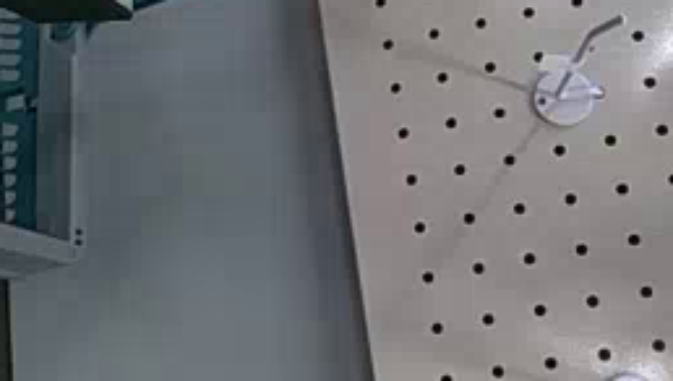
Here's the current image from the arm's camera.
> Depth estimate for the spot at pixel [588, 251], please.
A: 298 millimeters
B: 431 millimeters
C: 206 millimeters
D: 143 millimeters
A: 298 millimeters
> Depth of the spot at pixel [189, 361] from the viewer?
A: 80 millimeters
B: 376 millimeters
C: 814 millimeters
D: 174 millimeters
B: 376 millimeters
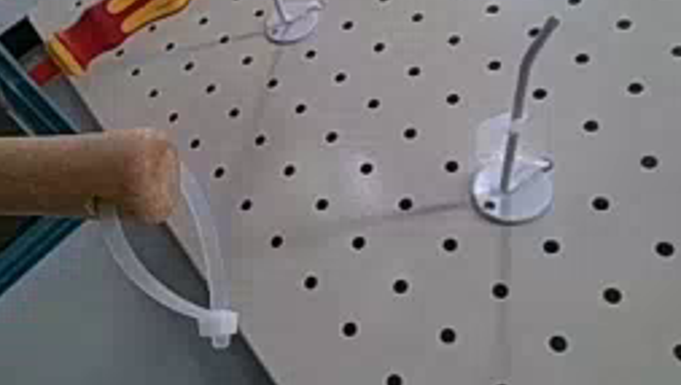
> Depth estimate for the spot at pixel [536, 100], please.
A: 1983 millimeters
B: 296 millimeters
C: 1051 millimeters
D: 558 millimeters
B: 296 millimeters
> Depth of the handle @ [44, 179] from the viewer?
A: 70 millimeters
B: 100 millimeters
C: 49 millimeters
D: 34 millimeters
B: 100 millimeters
